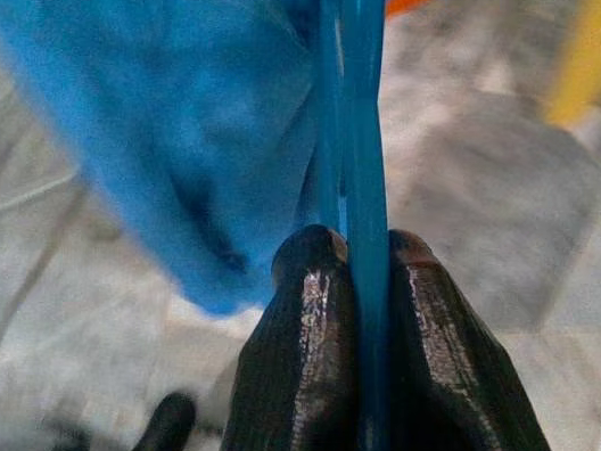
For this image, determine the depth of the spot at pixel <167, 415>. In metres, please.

0.693 metres

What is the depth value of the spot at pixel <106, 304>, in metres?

0.840 metres

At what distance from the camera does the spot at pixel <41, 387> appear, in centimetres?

79.3 centimetres

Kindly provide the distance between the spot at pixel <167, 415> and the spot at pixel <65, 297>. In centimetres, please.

32.5 centimetres

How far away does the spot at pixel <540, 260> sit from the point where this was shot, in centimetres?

73.9 centimetres

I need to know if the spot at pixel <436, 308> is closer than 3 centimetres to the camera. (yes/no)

No

